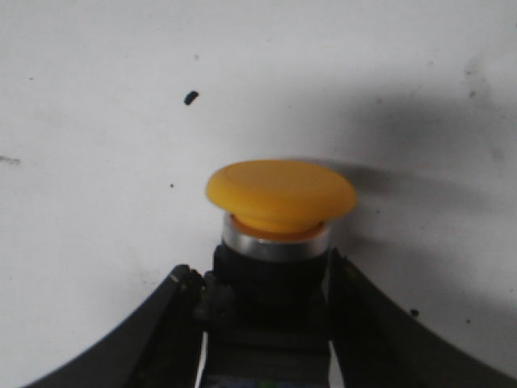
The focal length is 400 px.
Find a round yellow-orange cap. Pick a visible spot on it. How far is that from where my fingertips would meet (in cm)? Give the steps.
Where the fingertips would meet: pixel (266, 293), depth ~ 11.7 cm
Round yellow-orange cap: pixel (271, 196), depth ~ 9.3 cm
Ahead = object depth - fingertip depth = 9.3 - 11.7 = -2.4 cm
Right of the fingertips ~ 0.1 cm
Down from the fingertips ~ -2.9 cm
Total distance = sqrt(ahead**2 + right**2 + down**2) = sqrt((-2.4)**2 + 0.1**2 + (-2.9)**2) = 3.8 cm
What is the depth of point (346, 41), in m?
0.130
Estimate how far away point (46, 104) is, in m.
0.158
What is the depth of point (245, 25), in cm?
13.7
